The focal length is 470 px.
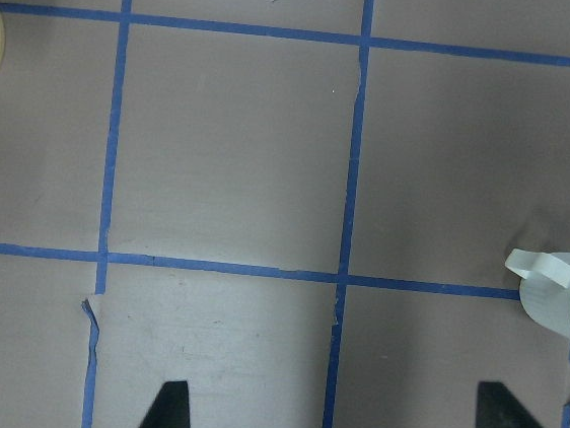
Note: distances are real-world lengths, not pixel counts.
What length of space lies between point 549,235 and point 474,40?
21.0cm

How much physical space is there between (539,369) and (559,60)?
1.025 ft

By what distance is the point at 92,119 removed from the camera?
475mm

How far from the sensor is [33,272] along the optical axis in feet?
1.562

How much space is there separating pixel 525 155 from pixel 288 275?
0.267 metres

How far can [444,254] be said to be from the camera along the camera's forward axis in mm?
468

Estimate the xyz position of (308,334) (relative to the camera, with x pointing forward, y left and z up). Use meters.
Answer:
(0.471, -0.024, -0.121)

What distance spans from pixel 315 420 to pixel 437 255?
208 mm

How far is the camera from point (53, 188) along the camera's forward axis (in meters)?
0.476

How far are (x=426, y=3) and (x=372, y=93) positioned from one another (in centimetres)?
10.5

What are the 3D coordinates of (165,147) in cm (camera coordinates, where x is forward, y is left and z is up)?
(47.3, 11.9, 6.6)

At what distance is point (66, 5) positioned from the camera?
1.559 ft

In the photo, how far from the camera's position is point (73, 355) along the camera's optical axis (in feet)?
1.561

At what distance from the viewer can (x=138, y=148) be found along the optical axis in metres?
0.474

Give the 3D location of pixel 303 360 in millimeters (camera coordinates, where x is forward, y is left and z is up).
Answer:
(471, -19, -148)

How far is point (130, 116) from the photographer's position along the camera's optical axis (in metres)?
0.474

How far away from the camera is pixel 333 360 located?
0.471 metres

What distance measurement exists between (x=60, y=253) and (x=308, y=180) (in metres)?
0.260
